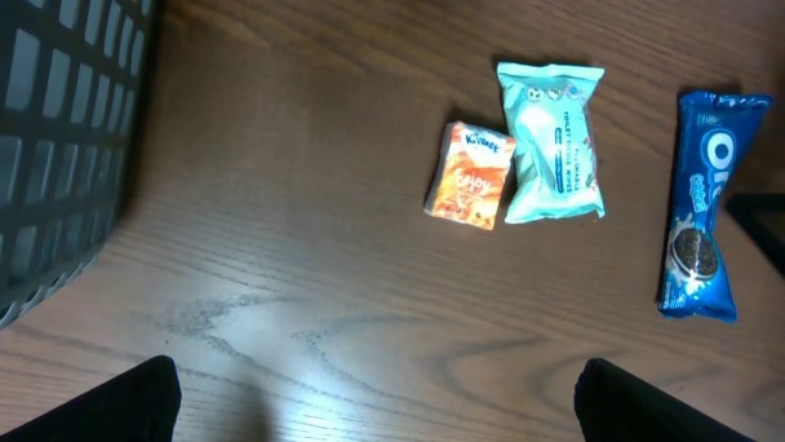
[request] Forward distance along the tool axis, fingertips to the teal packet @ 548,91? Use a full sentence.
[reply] The gripper's remaining advance to be level with the teal packet @ 548,91 is 25.5 cm.
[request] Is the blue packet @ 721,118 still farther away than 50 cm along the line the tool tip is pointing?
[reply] No
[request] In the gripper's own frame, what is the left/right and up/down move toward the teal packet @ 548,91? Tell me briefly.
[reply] It's 12.8 cm to the right and 3.1 cm up.
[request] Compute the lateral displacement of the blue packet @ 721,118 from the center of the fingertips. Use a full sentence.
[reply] The side-to-side move that centers the gripper on the blue packet @ 721,118 is 29.8 cm to the right.
